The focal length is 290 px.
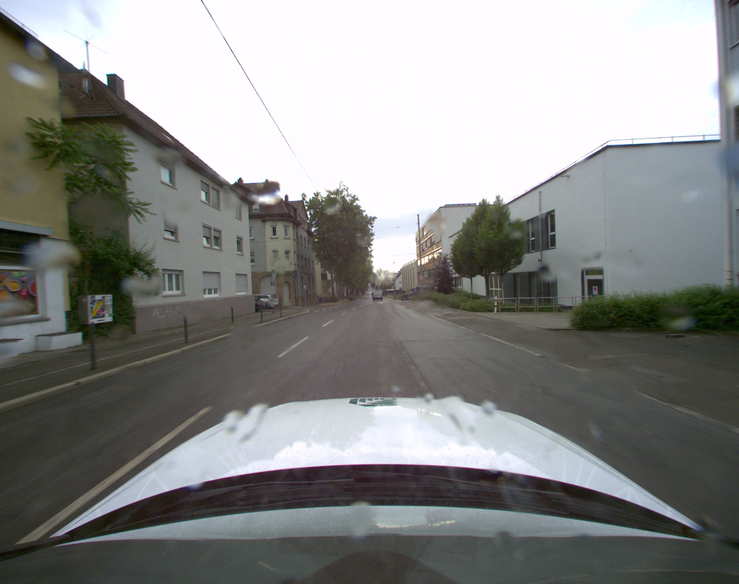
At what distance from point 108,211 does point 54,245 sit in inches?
95.5

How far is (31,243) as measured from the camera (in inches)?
349

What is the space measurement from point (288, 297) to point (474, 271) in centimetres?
2471

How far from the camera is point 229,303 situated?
68.8 feet

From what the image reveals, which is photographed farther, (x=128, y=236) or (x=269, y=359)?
(x=128, y=236)

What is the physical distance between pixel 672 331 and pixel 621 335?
92.9 inches

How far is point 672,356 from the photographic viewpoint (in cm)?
558

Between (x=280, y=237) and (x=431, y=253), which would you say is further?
(x=431, y=253)

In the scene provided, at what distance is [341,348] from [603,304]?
828cm

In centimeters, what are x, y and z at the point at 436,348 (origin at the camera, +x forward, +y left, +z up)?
(748, -173, -141)

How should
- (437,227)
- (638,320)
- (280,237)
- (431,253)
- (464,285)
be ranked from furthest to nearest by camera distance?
(431,253) → (437,227) → (464,285) → (280,237) → (638,320)

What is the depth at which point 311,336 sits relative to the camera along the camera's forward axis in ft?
32.4

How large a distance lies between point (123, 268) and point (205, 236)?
695 centimetres

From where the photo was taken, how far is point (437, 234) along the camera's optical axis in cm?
5428

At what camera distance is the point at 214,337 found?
997 cm

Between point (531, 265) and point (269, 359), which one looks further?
point (531, 265)

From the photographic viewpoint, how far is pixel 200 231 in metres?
17.9

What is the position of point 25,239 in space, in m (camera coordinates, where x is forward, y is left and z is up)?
(8.73, 10.30, 1.55)

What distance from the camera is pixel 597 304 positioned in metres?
9.20

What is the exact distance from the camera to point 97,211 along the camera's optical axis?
36.5ft

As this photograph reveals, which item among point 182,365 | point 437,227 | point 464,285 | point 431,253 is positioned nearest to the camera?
point 182,365

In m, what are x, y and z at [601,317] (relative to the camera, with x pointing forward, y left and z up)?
(9.11, -7.24, -0.79)

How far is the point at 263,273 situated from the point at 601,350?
1423 inches
